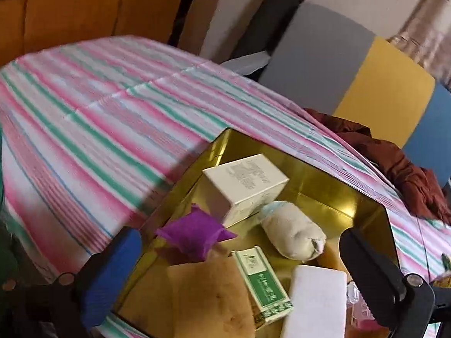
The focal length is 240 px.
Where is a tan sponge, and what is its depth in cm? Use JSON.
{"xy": [208, 304], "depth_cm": 14.5}
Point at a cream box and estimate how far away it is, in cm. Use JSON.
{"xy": [245, 186], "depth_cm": 24.7}
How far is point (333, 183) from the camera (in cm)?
33.1
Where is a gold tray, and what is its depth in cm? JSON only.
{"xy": [326, 193], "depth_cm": 34.1}
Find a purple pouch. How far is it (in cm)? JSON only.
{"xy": [193, 234], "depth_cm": 20.1}
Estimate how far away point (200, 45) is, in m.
1.39
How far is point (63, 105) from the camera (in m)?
0.30
